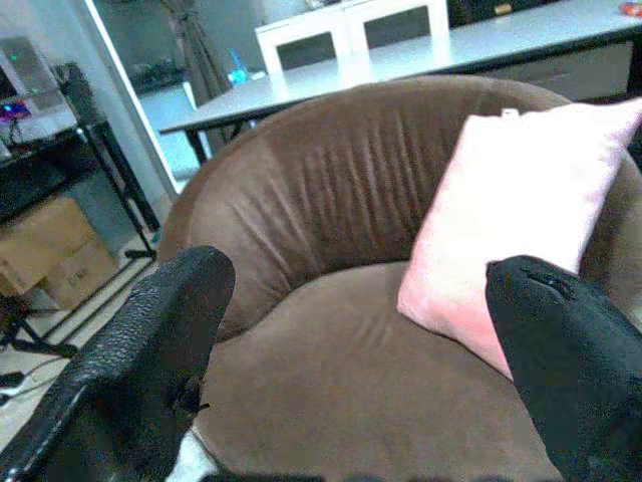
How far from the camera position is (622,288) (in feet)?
2.012

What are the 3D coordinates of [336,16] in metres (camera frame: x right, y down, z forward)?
(0.035, -0.831, 1.499)

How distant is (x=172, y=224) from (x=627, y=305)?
2.631ft

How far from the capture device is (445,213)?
2.160 feet

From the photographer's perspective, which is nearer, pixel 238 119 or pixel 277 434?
pixel 277 434

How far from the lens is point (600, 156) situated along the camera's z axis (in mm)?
525

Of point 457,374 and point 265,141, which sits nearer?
point 457,374

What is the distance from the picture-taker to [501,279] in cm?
9.9

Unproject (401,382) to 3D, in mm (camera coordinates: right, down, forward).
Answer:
(112, 211, 611)

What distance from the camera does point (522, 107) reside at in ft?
2.424

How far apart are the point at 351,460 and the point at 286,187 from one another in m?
0.552

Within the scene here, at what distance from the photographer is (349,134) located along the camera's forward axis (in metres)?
0.882

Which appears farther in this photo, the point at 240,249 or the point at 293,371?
the point at 240,249

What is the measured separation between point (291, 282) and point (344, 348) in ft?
0.876

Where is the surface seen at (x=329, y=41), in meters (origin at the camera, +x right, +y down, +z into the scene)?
(0.010, -0.763, 1.552)

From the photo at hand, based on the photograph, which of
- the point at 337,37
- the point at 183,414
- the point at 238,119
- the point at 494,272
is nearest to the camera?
the point at 183,414

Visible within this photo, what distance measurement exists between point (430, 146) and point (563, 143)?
305 millimetres

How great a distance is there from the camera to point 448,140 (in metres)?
0.812

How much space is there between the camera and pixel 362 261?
3.076 ft

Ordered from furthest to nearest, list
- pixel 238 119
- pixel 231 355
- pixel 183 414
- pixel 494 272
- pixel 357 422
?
pixel 238 119, pixel 231 355, pixel 357 422, pixel 494 272, pixel 183 414

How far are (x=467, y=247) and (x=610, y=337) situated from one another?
569mm

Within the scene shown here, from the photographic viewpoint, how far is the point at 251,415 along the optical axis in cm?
64.5

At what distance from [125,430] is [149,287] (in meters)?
0.024
